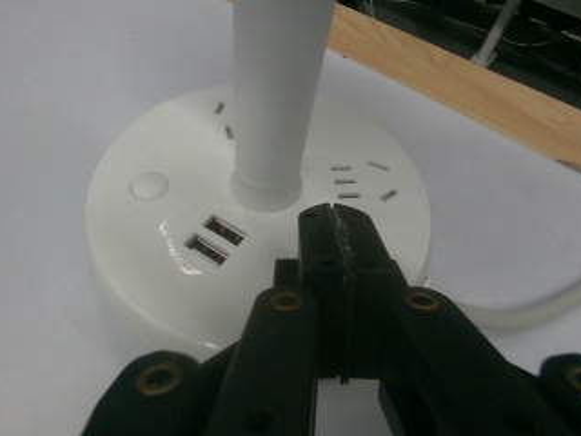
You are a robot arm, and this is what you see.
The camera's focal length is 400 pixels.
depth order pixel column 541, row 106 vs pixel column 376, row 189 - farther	Pixel column 541, row 106.
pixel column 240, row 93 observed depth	3.9 in.
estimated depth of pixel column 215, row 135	5.7 in.
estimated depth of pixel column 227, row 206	5.0 in.
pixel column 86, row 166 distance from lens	6.6 in.
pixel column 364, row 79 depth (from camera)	9.1 in.
